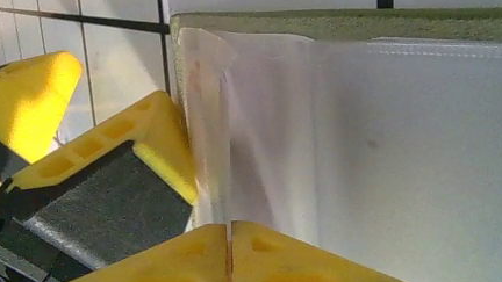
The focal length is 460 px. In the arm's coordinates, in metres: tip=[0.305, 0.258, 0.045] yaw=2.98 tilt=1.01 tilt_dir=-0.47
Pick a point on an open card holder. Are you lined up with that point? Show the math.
Open card holder: at (428, 143)
Going straight down, the gripper lands at: (328, 208)
Gap right in the picture ≈ 0.022 m
Gap up in the picture ≈ 0.022 m
Picture right, in the arm's axes = (cos(yaw), sin(yaw)) = (cos(2.98), sin(2.98)) = (-0.987, 0.161)
Picture up, in the arm's axes = (-sin(yaw), cos(yaw)) = (-0.161, -0.987)
Move = gap right · picture right + gap up · picture up = 0.022 · (-0.987, 0.161) + 0.022 · (-0.161, -0.987) = (-0.025, -0.018) m
Target = tip + move = (0.305, 0.258) + (-0.025, -0.018) = (0.280, 0.240) m
Distance to move = √((-0.025)² + (-0.018)²) = 0.031 m
Lined up (within 0.02 m)? 0.031 ≥ 0.02, so no
